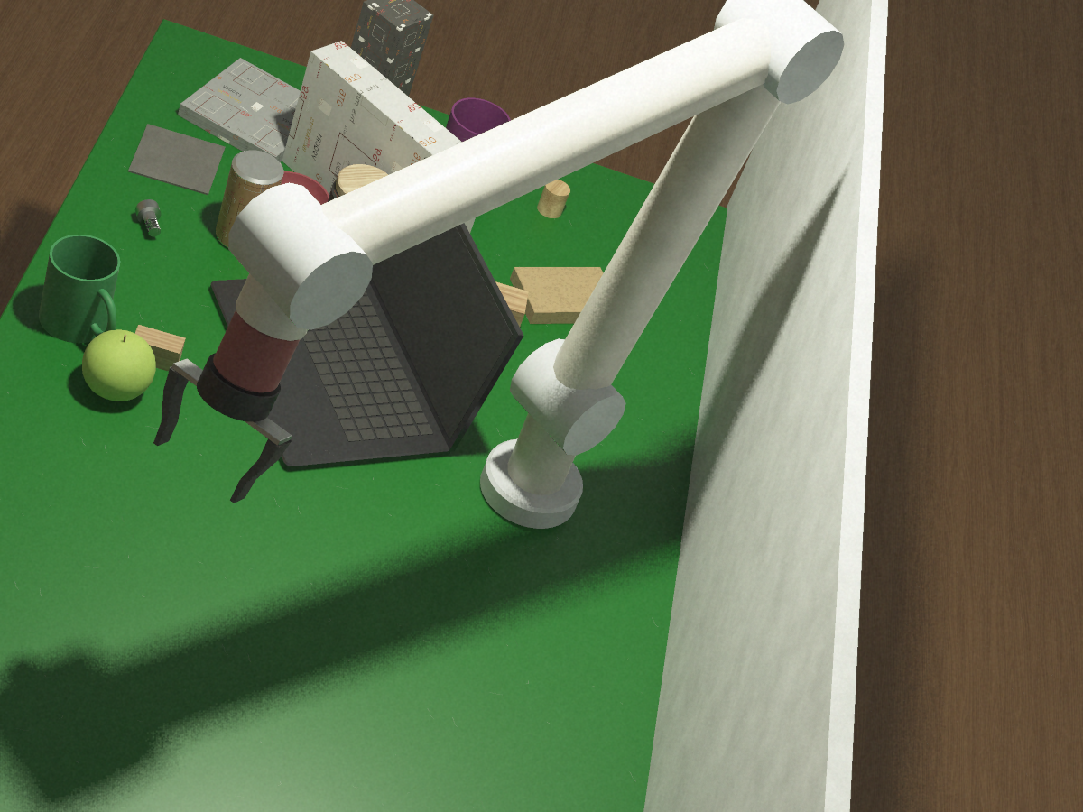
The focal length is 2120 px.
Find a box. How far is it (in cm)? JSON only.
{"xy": [555, 291], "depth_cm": 281.6}
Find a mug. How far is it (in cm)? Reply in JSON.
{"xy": [79, 289], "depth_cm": 246.4}
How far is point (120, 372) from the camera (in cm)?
242.2
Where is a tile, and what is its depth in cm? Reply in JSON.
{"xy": [177, 159], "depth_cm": 281.5}
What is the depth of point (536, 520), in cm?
250.9
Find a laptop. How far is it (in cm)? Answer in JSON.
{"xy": [395, 360], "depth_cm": 264.4}
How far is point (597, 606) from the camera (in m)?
2.464
